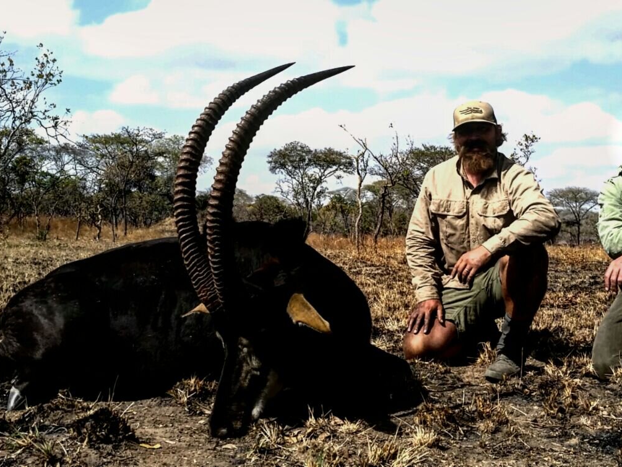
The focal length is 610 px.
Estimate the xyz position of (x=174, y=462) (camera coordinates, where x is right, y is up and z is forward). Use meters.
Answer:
(-0.65, -1.10, 2.98)

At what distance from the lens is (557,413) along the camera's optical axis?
339cm

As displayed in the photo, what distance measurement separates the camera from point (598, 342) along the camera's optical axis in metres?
4.10

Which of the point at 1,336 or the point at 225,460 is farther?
the point at 1,336

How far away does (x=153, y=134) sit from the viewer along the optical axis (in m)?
40.6

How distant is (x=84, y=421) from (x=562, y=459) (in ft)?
8.21

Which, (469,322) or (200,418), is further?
(469,322)

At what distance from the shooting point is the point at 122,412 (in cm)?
365

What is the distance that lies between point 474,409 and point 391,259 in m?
9.08

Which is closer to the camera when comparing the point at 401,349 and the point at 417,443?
the point at 417,443

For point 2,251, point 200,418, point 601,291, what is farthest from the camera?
point 2,251

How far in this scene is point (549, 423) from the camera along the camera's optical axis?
327 cm

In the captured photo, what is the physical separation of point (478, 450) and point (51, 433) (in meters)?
2.23

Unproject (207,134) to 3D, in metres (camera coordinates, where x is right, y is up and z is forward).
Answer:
(-0.53, 0.51, 3.19)

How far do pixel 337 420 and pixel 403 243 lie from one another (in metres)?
14.8

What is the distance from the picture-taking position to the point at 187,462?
2963 millimetres

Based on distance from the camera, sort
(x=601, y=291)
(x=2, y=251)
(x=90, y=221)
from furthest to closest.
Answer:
(x=90, y=221) → (x=2, y=251) → (x=601, y=291)

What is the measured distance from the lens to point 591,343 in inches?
196

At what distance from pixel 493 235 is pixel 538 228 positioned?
1.82 ft

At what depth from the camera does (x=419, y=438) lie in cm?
303

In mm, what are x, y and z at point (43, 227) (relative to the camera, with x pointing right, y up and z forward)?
(-12745, 282, 30266)

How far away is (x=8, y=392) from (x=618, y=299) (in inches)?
162

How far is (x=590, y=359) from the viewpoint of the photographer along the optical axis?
437 cm
